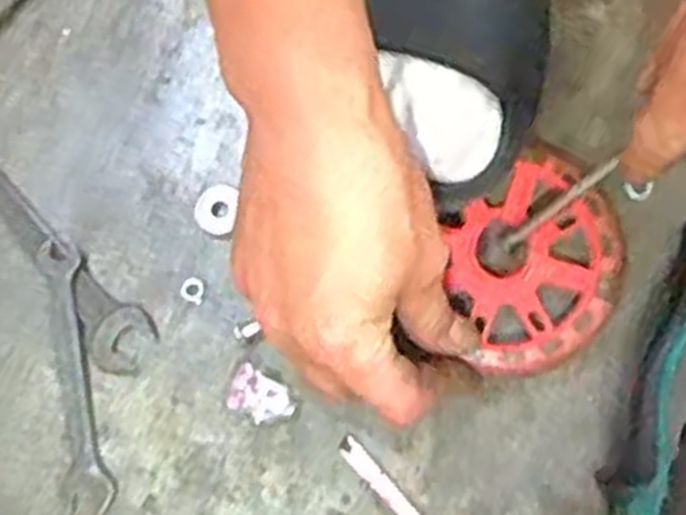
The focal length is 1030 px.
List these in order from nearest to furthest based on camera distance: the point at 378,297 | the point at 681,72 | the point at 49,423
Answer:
1. the point at 681,72
2. the point at 378,297
3. the point at 49,423

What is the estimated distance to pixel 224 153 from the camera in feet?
1.565

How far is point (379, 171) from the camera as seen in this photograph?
0.353 metres

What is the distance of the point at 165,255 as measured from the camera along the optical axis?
0.469m

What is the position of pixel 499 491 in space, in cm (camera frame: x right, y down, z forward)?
(6.8, 10.1, 44.9)

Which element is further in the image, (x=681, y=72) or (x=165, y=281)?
(x=165, y=281)

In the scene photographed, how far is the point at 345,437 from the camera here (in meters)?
0.452

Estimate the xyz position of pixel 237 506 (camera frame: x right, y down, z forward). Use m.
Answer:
(-0.045, 0.107, 0.450)

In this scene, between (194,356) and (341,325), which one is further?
(194,356)

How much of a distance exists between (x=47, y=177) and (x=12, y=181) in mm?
16

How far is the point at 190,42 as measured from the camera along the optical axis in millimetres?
486

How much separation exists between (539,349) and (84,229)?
0.212 meters

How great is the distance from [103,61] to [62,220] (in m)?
0.079

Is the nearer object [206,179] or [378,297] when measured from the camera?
[378,297]

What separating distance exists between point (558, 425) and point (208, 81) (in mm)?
224

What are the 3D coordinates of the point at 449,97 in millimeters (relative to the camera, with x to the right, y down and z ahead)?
(43, -65, 415)

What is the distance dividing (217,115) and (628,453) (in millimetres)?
237

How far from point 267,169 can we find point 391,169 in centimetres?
4.5

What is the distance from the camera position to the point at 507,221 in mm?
447

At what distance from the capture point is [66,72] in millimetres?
487

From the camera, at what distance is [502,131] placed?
0.421m

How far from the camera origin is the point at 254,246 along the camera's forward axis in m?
0.386

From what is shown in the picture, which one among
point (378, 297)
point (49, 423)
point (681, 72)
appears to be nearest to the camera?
point (681, 72)
